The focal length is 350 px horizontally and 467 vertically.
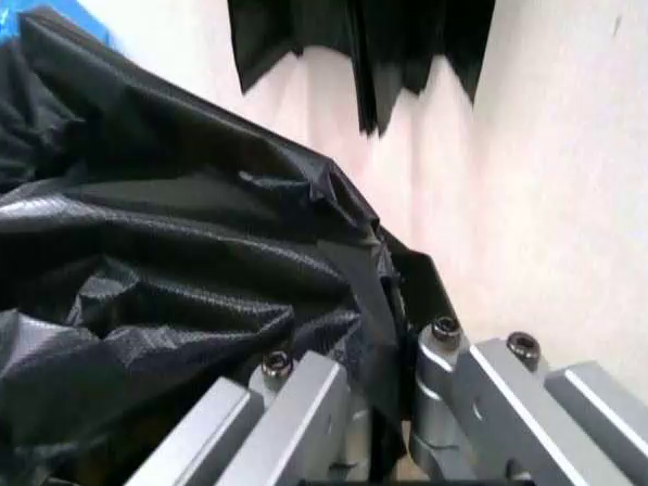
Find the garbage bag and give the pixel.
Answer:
(168, 277)

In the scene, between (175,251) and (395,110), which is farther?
(395,110)

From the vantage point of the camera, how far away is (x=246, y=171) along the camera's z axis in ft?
0.461

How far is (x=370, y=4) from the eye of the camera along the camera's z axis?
239mm

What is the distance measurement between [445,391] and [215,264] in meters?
0.078

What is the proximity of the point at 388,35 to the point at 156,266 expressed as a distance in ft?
0.746

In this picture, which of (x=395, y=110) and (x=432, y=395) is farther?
(x=395, y=110)

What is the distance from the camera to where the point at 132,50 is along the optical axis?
54.9 cm

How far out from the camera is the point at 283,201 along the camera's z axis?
13.6cm

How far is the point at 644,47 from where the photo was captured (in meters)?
0.256

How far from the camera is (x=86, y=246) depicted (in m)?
0.120

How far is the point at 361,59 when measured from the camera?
0.823 ft

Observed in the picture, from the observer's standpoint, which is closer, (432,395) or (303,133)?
(432,395)

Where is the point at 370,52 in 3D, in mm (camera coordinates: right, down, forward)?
(33, -100, 249)

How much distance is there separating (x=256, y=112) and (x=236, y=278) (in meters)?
0.389

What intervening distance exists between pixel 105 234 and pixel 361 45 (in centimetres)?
19.0

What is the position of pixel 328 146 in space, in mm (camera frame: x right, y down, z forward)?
(6, -90, 444)

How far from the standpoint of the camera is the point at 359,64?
256 mm
